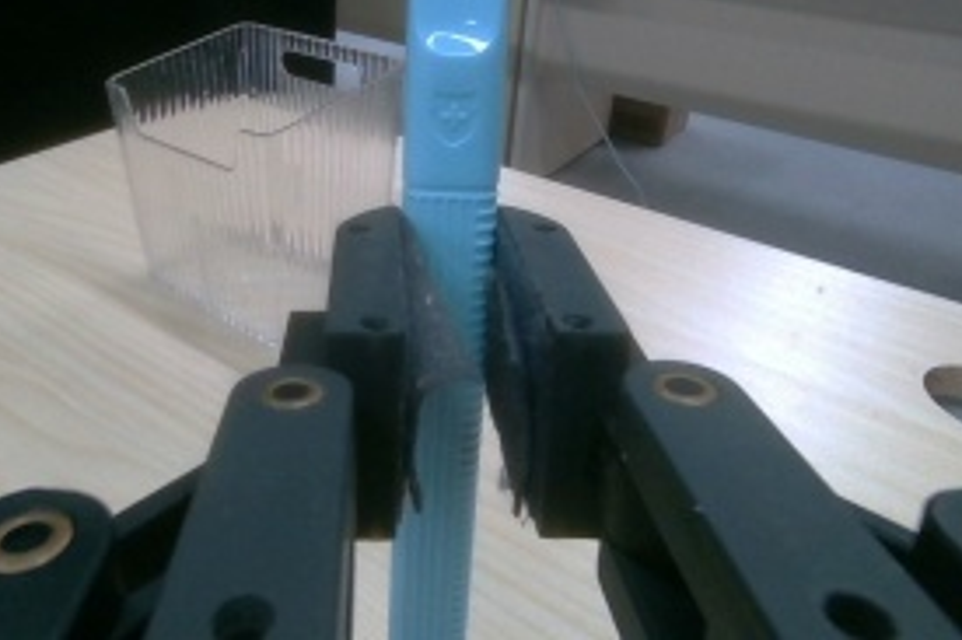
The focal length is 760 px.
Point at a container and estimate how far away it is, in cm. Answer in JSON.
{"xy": [204, 110], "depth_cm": 39.0}
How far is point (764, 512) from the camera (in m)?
0.054
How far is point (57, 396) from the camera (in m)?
0.316
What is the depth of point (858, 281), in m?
0.405
